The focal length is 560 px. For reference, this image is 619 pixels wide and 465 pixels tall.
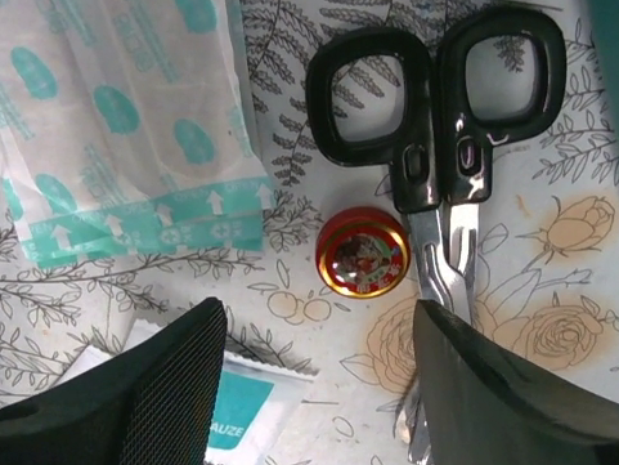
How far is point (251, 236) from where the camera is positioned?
149 millimetres

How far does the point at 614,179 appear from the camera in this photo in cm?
14.9

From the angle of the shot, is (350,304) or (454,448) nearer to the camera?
(454,448)

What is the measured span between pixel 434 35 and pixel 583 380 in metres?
0.125

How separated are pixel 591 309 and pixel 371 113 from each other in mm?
94

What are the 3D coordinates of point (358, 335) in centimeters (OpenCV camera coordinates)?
(1.5, 3.2, 17.1)

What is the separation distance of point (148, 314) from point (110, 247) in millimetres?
26

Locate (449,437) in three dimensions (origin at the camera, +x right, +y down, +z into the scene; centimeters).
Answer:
(2.8, 4.1, 10.9)

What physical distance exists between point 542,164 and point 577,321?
0.183ft

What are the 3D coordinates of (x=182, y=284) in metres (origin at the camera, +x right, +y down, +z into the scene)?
(-0.037, 0.015, 0.162)

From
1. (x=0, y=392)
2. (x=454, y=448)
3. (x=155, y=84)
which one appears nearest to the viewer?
(x=454, y=448)

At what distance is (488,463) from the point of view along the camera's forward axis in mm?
83

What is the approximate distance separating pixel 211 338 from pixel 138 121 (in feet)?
0.179

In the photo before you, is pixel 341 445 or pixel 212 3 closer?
pixel 212 3

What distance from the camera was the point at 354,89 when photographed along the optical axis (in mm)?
137

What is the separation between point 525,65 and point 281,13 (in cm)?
6.0

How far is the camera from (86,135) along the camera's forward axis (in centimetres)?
13.6

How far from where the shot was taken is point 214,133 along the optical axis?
0.448 ft

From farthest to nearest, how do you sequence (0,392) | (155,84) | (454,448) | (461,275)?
(0,392), (461,275), (155,84), (454,448)

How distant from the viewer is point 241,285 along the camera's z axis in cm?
16.2

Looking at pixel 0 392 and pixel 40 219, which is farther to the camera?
pixel 0 392

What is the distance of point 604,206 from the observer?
15.3 cm

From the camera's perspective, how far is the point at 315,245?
0.513 ft
